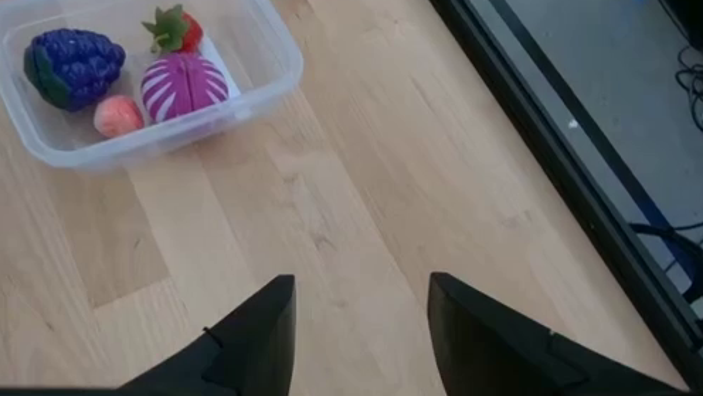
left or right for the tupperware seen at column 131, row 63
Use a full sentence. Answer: Aligning the TCP with the tupperware seen at column 131, row 63 requires a shift to the left.
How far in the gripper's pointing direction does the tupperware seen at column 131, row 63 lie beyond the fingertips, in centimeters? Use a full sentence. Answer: To be level with the tupperware seen at column 131, row 63, the gripper must still advance 24.5 cm.
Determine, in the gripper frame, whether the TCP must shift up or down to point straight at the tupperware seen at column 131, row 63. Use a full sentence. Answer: In the gripper frame, pointing straight at the tupperware seen at column 131, row 63 requires the gripper to move up.
